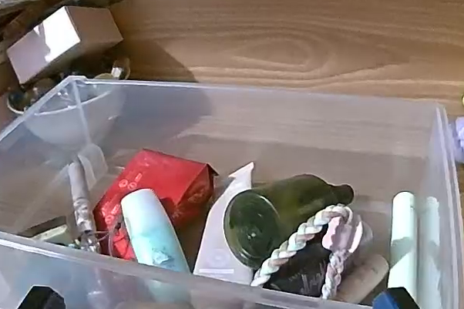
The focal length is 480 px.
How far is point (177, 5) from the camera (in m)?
0.386
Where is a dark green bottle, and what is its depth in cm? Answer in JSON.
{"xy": [269, 213], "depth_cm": 23.4}
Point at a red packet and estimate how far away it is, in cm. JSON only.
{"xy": [179, 181], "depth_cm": 29.9}
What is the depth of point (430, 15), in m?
0.323
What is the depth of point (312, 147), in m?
0.303
